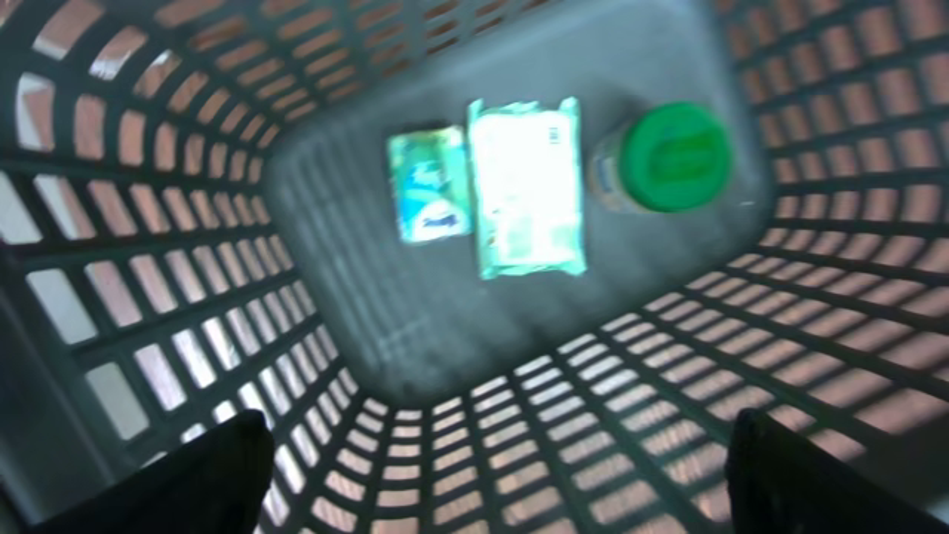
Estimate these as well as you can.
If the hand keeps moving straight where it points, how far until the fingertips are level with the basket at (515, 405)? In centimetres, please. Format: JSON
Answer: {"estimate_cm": 17.3}
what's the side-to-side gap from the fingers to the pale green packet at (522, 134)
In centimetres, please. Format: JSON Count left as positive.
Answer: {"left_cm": -3.3}
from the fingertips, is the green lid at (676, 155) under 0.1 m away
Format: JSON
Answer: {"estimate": false}
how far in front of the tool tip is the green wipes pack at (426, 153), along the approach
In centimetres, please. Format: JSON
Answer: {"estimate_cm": 26.6}
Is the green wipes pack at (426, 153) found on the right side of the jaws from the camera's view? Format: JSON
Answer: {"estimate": false}
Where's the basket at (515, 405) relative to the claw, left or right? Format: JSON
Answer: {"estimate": "right"}
